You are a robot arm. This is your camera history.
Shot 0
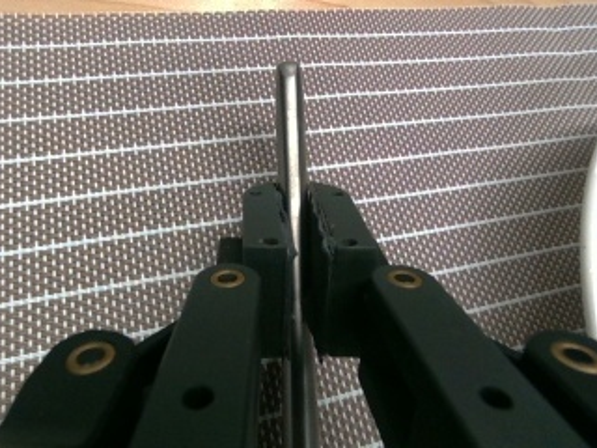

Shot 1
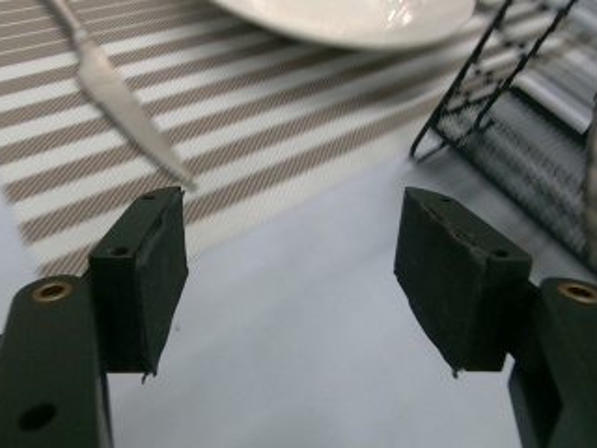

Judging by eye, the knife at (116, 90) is 21.1 centimetres from the camera.
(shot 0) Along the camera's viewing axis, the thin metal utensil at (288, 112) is 10.0 centimetres out.
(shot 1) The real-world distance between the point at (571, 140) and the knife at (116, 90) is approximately 27.3 centimetres.
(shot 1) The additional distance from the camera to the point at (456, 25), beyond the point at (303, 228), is 6.4 centimetres.
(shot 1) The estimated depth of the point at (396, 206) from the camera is 20.8 centimetres.
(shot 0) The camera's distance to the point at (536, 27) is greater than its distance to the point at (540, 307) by 4.7 centimetres.
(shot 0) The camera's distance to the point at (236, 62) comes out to 13.2 centimetres.
